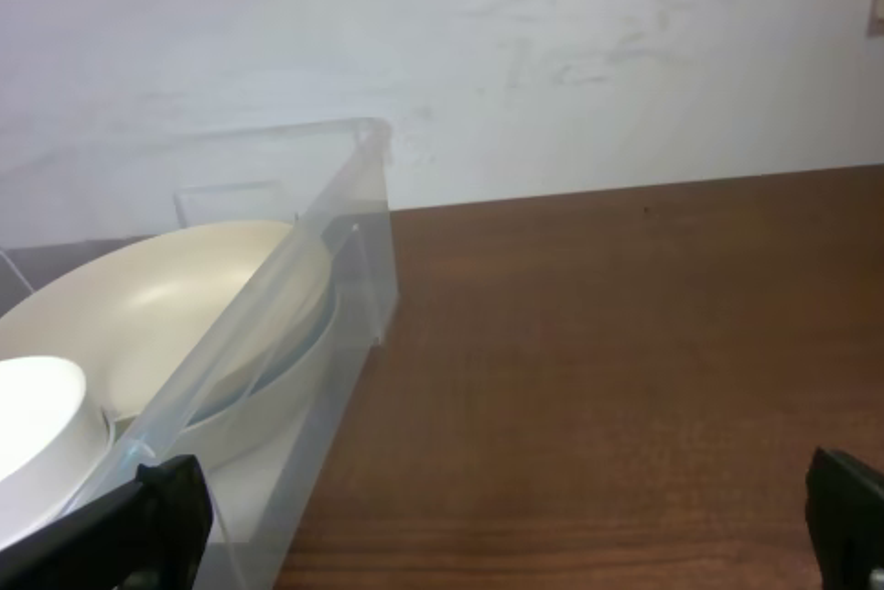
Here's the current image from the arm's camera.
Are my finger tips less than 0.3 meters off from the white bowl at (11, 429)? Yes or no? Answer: yes
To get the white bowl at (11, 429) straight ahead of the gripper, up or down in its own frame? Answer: down
